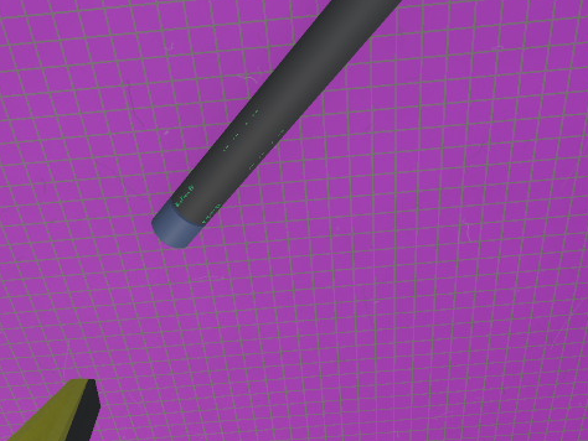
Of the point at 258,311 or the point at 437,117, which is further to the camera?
the point at 258,311

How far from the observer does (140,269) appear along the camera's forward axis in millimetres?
236

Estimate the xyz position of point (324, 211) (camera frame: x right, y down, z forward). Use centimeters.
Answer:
(1.2, -0.4, 22.5)

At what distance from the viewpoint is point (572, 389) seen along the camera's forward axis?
0.278 m

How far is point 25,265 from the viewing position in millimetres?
234

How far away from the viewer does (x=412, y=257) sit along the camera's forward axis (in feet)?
0.776

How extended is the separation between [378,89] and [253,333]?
0.385 ft

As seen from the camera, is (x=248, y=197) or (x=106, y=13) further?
(x=248, y=197)

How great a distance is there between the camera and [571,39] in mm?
194

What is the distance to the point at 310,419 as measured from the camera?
0.283 meters

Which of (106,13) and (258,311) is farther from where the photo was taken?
(258,311)

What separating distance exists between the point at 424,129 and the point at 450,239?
1.92 inches

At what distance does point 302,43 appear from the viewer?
0.181 meters

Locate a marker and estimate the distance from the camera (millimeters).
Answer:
[277, 107], 186 millimeters

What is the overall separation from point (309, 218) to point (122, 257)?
76 mm

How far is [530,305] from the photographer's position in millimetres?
251

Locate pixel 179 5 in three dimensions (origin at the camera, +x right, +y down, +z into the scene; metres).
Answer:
(-0.036, -0.067, 0.185)

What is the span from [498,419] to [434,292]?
0.087 m
